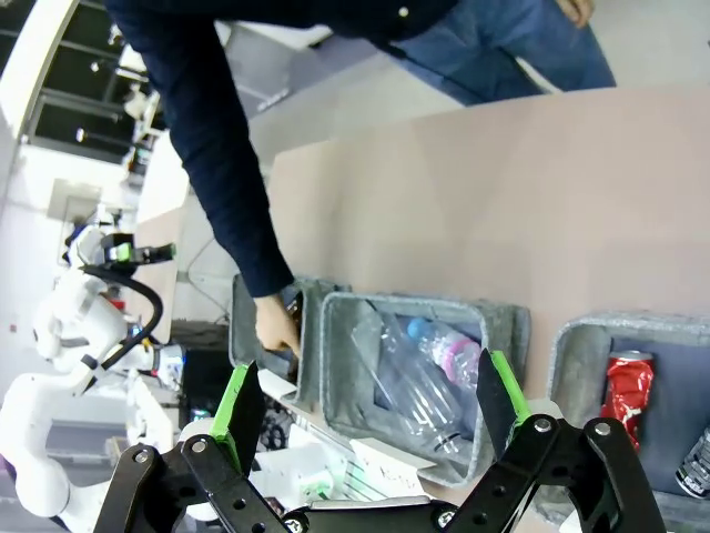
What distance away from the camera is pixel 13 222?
367.4 cm

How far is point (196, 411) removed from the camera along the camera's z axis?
90.10 inches

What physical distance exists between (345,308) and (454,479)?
304mm

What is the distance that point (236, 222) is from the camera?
0.55 metres

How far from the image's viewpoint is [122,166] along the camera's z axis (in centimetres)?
477.4

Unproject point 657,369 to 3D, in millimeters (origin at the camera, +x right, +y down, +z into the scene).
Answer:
(324, 101, 341)

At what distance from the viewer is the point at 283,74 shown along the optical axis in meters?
3.06

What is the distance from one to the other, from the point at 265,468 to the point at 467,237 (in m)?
0.68

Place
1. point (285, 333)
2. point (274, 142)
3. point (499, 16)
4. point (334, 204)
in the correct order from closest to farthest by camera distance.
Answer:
point (499, 16), point (285, 333), point (334, 204), point (274, 142)

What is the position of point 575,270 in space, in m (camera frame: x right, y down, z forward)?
(0.265, -0.005, 0.440)

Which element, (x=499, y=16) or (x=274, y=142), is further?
(x=274, y=142)

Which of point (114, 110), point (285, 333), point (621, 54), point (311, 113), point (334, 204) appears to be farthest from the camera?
point (114, 110)

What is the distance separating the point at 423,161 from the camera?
650 millimetres

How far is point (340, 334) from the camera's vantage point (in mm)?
638

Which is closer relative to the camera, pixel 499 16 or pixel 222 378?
pixel 499 16

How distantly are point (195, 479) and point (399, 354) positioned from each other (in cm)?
55.6

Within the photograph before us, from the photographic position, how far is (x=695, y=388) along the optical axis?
11.95 inches

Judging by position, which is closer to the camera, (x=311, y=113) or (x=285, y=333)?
(x=285, y=333)

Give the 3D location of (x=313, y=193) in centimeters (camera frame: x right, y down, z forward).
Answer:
(-9.3, -17.9, 88.4)

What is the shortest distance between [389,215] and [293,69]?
2794 mm

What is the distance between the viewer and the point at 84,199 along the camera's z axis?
4.42 meters

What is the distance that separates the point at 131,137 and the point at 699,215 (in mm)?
5820

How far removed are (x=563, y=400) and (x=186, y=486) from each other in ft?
1.32
